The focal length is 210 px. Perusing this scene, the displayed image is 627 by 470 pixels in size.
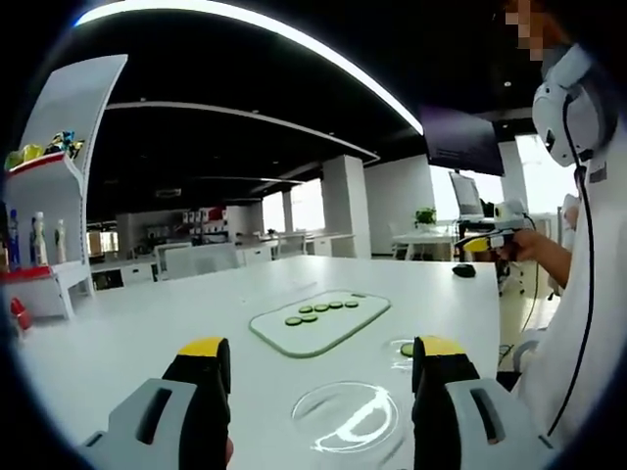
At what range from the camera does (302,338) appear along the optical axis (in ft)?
1.069

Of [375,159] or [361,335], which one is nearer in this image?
[361,335]

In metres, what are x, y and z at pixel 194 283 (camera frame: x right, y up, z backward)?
(-0.552, -0.196, -0.775)

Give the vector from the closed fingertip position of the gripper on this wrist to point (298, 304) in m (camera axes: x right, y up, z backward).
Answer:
(-0.052, -0.113, -0.375)

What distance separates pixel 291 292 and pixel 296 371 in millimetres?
381

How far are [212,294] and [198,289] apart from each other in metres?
0.124

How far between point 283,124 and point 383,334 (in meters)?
3.386

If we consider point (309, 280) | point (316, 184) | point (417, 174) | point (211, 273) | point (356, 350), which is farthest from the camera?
point (316, 184)

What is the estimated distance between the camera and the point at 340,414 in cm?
15.5

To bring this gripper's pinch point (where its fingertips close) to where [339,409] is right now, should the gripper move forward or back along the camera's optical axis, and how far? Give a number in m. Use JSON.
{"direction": "forward", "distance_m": 0.039}

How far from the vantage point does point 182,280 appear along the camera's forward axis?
32.87 inches

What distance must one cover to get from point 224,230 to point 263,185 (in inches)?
70.36

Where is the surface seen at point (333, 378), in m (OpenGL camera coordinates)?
(0.017, -0.178, -0.221)

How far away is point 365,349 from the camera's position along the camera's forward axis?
0.282 metres

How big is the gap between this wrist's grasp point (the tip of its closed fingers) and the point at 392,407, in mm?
151

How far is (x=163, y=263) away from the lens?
1726 mm

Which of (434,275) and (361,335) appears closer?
(361,335)

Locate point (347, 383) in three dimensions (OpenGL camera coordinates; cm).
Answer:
(3.3, -17.7, -20.7)

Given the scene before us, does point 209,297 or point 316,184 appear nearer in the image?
point 209,297

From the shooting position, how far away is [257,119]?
292.3 cm

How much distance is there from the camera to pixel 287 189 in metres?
6.085

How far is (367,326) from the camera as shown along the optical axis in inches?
13.99

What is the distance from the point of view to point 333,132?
3.519 m

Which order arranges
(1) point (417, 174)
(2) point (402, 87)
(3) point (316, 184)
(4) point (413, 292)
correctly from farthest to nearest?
(3) point (316, 184) → (1) point (417, 174) → (2) point (402, 87) → (4) point (413, 292)

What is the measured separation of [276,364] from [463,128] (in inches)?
49.25

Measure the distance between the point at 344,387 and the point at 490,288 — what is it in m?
0.463

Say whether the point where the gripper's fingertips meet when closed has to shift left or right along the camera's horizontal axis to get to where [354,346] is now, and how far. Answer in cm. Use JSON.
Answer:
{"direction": "right", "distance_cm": 5.7}
